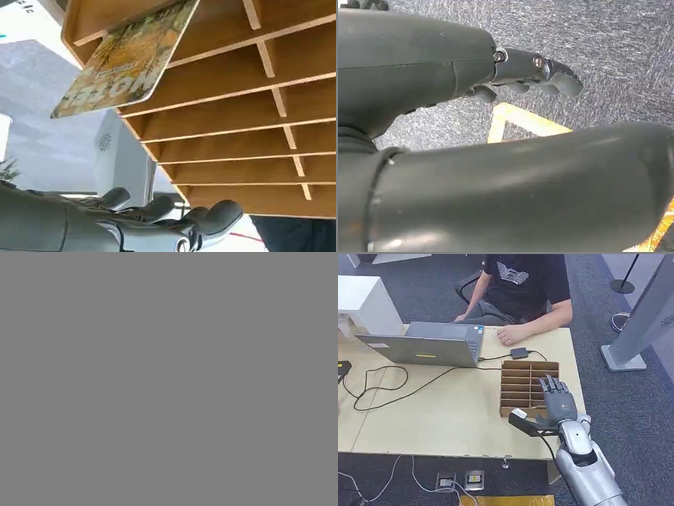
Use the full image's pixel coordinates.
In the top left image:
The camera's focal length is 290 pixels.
How far away does the point at 78,1 sit from the point where this was shot? Give it in cm. A rough figure will do.
Answer: I'd say 17 cm.
Report the depth value at the yellow-green printed card at 129,58. Give it in cm. A rough figure will do.
Answer: Roughly 12 cm from the viewpoint.
Estimate the distance from the camera to the point at 140,50. Give it in cm. A rough figure will do.
Answer: I'd say 11 cm.
Of the two, the point at 147,42 and the point at 21,24, which one is farther back?
Answer: The point at 21,24 is the farther one.
What's the camera's distance to the point at 125,8? Give it in cm. A rough figure will do.
Answer: 14 cm.
Is the point at 101,67 at less than 24 cm from the camera?
Answer: yes
